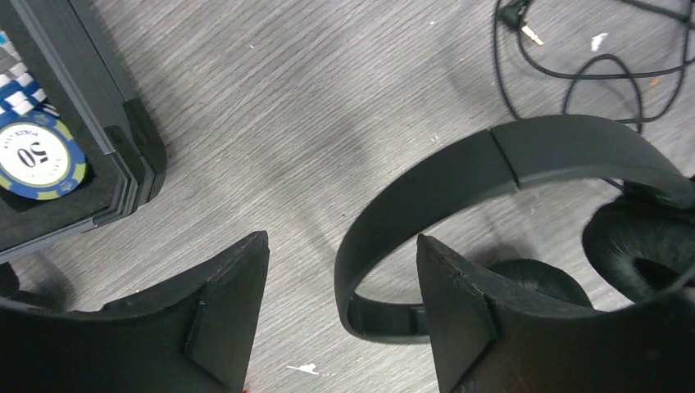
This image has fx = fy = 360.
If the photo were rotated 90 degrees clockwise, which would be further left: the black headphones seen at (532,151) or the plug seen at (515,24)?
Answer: the black headphones
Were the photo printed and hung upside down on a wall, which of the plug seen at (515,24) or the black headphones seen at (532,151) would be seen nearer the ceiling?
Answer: the black headphones
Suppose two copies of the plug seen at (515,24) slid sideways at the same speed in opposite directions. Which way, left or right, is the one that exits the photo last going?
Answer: left
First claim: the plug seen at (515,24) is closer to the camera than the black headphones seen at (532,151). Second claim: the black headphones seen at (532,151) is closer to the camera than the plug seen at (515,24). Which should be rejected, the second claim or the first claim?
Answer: the first claim
